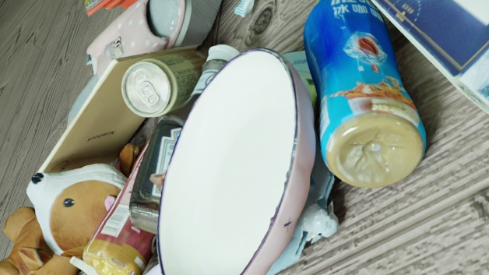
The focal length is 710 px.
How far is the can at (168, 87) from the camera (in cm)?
74.1
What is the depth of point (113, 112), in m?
0.812
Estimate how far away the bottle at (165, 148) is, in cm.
66.2
